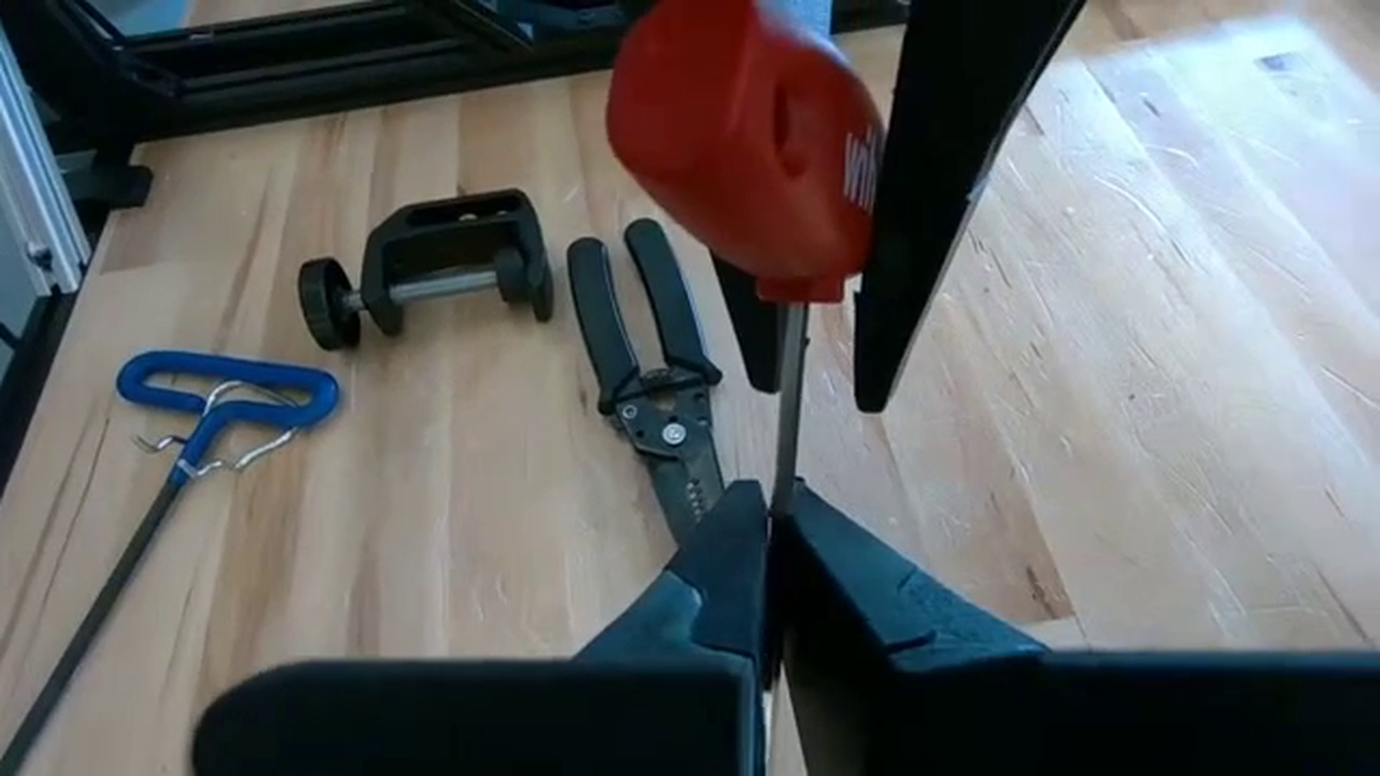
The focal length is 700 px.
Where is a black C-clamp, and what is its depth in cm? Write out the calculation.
Position in the image: (423, 257)
Edge pixels: (297, 287), (547, 251)
Apparent size = √((547 - 297)² + (287 - 251)²) = 253 px
True size ≈ 10.2 cm
Distance = focal length · true size / apparent size = 700 · 10.2 / 253 = 28.2 cm
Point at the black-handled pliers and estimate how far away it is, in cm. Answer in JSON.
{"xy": [660, 380], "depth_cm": 28.6}
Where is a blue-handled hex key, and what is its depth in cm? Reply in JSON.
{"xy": [216, 410], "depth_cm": 29.2}
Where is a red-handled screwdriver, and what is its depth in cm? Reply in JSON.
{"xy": [742, 141], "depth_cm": 6.0}
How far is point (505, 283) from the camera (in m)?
0.304
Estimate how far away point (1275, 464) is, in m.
0.263
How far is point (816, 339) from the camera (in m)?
0.303
